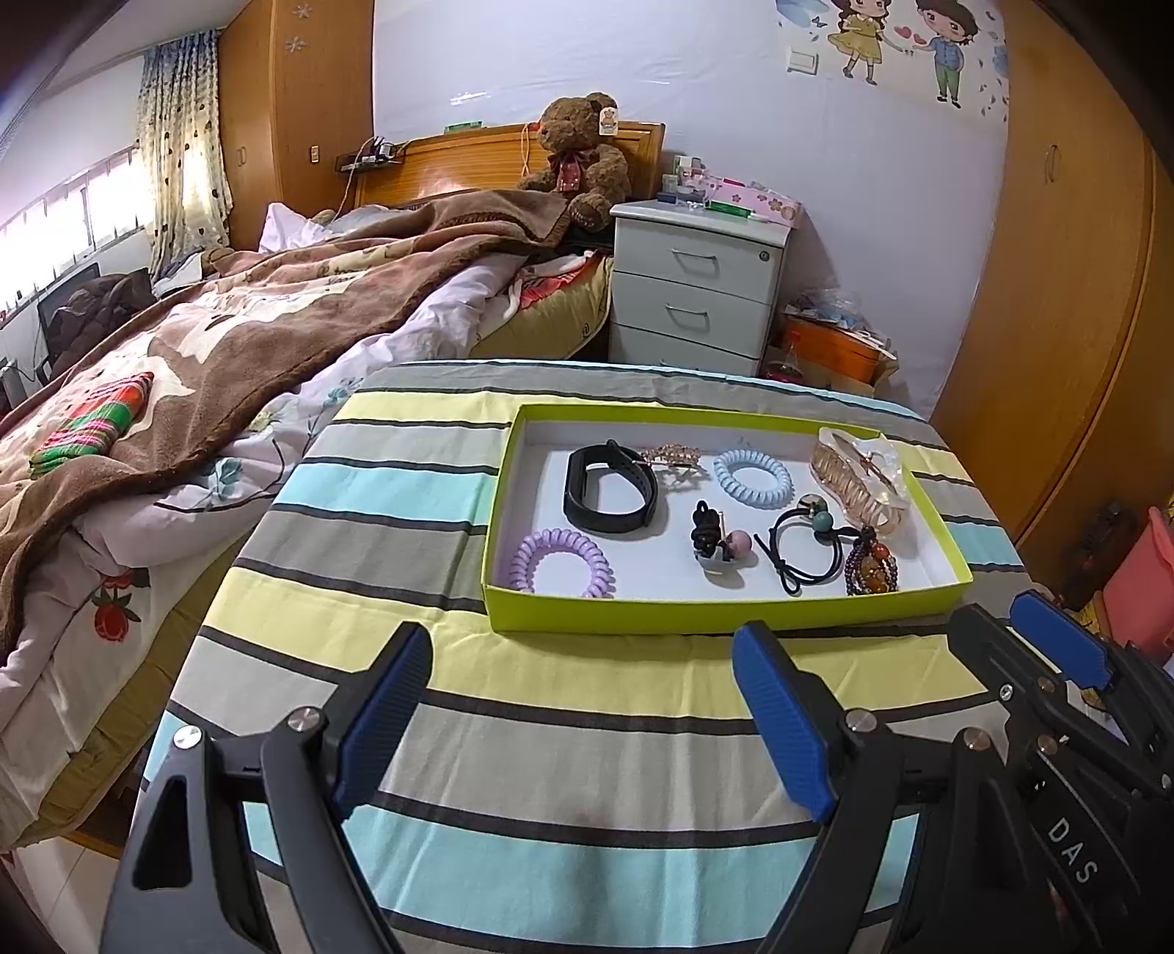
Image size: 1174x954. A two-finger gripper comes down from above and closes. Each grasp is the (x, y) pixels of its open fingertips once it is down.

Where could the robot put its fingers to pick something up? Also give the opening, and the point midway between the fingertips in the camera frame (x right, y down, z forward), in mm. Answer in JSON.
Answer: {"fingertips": [[670, 594], [743, 516]], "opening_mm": 77, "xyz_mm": [71, 26, 240]}

